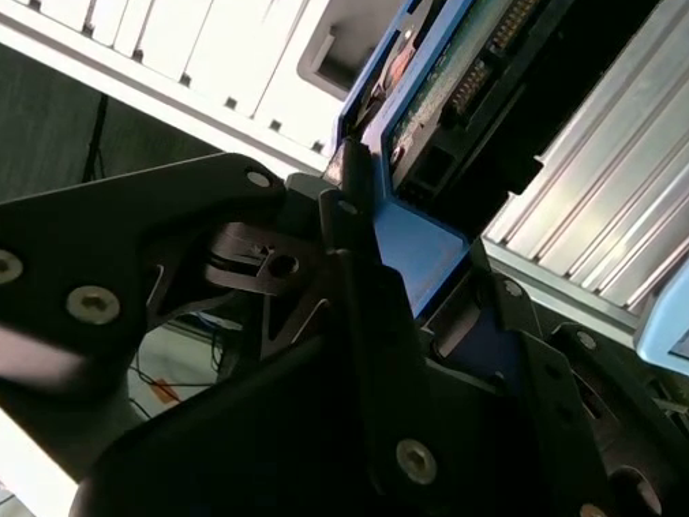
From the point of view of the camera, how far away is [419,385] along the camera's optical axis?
7.8cm

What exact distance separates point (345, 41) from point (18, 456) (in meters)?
0.392

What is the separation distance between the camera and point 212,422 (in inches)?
2.64

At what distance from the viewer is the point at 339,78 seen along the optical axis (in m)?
0.404

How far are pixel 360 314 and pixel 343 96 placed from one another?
37.1 cm

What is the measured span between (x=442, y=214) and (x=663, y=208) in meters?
0.450

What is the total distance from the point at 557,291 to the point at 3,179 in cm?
138.3

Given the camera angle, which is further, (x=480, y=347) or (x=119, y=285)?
(x=480, y=347)

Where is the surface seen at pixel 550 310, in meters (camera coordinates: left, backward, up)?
(-0.213, -0.553, -0.054)

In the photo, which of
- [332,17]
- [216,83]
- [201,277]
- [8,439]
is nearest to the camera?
[8,439]

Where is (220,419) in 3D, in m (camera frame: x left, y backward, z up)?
(0.015, -0.068, -0.020)

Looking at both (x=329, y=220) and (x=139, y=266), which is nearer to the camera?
(x=139, y=266)

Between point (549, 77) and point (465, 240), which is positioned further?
point (465, 240)

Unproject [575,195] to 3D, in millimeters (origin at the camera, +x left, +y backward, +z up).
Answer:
(-211, -484, 57)

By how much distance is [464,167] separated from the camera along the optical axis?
0.127m

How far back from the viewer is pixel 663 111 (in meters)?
0.442

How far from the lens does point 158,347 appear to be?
4.766 ft

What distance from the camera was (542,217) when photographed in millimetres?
496

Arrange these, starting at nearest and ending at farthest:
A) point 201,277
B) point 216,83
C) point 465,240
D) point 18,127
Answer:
point 201,277, point 465,240, point 216,83, point 18,127

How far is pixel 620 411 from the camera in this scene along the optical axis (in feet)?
0.353

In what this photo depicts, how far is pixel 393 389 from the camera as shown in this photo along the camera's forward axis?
0.248 feet

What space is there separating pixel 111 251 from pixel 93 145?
1.243 meters

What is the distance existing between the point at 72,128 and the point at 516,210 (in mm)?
1179
